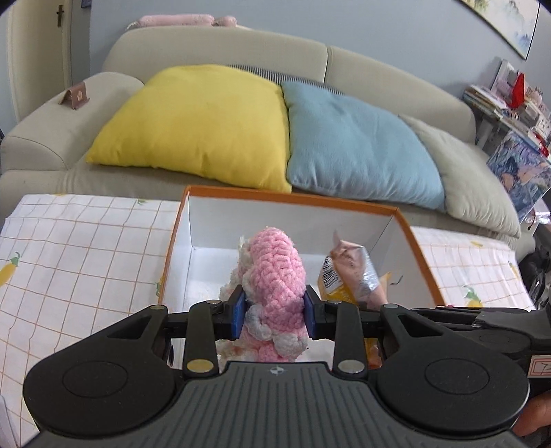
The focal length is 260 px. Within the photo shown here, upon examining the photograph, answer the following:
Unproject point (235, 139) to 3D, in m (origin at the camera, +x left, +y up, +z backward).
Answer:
(0.075, 0.163, -0.437)

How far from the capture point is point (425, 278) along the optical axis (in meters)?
0.27

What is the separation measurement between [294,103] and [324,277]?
512mm

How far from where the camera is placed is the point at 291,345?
12.1 centimetres

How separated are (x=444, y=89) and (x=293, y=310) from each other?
1.62m

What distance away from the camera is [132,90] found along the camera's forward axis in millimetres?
724

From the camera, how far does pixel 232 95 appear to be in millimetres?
504

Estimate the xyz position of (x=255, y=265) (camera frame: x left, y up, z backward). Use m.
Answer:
(0.011, -0.018, -0.130)

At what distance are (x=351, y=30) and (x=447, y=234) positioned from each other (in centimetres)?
104.1

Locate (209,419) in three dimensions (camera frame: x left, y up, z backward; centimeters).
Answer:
(1.4, -4.0, -4.2)

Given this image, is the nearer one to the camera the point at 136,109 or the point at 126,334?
the point at 126,334

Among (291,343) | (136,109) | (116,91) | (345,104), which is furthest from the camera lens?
(116,91)

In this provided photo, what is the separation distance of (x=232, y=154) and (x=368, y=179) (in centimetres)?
26.5

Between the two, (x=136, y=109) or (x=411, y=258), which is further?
(x=136, y=109)

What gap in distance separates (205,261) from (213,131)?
0.24 m

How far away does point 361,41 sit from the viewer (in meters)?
0.95

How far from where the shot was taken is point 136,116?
0.43 m

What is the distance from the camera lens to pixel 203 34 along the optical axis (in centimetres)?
80.4

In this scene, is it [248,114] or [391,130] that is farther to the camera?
[391,130]

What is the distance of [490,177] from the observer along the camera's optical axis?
0.62 m

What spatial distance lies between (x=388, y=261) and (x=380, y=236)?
0.04 meters

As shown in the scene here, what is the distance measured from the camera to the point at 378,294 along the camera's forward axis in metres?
0.17

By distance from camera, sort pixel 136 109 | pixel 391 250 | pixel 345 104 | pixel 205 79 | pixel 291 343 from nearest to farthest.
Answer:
pixel 291 343 < pixel 391 250 < pixel 136 109 < pixel 205 79 < pixel 345 104
